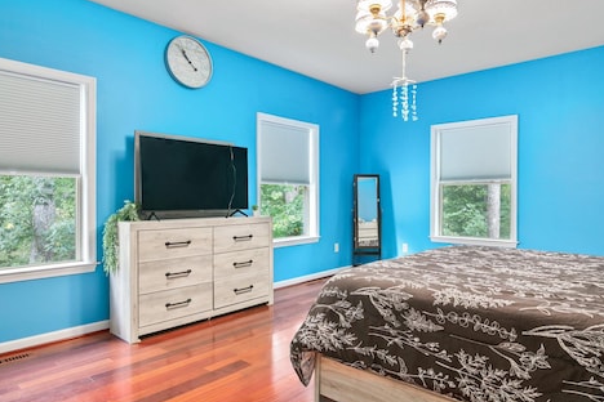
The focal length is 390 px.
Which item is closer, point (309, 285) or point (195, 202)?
point (195, 202)

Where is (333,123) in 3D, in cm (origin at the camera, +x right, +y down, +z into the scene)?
(43, -107, 530)

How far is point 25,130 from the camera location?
2.80 metres

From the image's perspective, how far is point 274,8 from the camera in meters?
3.07

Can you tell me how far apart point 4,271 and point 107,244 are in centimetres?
64

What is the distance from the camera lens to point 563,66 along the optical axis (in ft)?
13.0

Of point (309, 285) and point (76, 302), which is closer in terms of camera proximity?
point (76, 302)

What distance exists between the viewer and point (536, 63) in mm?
4150

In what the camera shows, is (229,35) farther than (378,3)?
Yes

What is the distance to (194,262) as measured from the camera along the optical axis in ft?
10.8

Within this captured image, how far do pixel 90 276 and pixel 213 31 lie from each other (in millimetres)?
2336

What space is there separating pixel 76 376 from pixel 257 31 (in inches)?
117

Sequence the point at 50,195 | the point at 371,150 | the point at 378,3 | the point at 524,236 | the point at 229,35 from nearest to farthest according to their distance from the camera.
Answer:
the point at 378,3 < the point at 50,195 < the point at 229,35 < the point at 524,236 < the point at 371,150

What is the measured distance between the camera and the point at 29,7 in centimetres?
274

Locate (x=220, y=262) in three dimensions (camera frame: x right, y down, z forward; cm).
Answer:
(-72, 54, 349)

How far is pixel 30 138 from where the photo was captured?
282cm

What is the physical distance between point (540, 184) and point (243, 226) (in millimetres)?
3164

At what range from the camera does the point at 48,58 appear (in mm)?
2843

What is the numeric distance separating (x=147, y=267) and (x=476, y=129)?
3867 millimetres

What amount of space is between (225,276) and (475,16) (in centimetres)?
307

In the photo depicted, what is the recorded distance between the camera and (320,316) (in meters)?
1.82

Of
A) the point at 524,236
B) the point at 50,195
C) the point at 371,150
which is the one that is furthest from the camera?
the point at 371,150

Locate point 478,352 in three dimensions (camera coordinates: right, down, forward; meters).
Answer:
(0.61, 0.53, 1.37)
